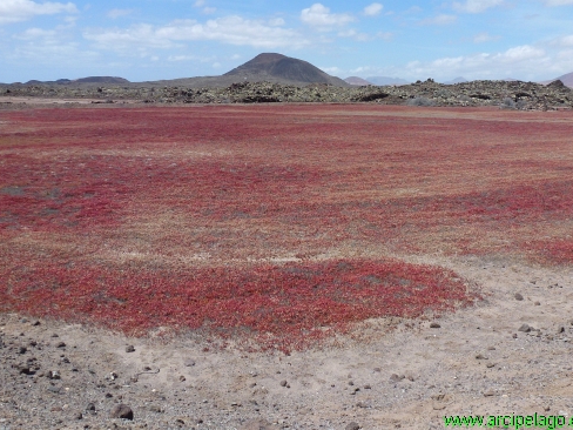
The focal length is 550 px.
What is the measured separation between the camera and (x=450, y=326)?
8.14 metres

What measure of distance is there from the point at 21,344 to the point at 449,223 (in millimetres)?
9691

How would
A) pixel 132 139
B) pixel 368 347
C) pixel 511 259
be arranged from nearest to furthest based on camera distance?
pixel 368 347 → pixel 511 259 → pixel 132 139

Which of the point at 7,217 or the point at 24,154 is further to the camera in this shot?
the point at 24,154

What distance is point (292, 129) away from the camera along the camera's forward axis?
35030mm

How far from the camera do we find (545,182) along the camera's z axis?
18083mm

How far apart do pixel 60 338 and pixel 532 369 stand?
6.22 metres

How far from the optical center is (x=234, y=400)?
6.23m

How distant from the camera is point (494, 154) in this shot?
2464cm

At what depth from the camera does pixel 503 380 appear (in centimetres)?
645

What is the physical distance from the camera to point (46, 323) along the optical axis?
7995mm

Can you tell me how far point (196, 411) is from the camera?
592 centimetres

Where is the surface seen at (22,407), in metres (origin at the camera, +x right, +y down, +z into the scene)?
(-2.69, 1.96, 5.65)

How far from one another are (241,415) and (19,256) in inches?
271

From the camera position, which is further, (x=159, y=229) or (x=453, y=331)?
(x=159, y=229)

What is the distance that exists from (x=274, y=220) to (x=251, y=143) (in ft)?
49.4

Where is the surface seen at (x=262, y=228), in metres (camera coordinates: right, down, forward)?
(-0.56, 0.32, 12.92)

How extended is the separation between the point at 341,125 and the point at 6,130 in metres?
21.3

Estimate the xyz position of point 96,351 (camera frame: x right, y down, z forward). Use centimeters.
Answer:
(-250, 181, 730)

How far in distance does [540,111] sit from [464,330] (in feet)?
179

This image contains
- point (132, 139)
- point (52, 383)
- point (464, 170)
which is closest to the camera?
point (52, 383)

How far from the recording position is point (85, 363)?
22.9ft

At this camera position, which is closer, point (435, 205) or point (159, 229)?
point (159, 229)
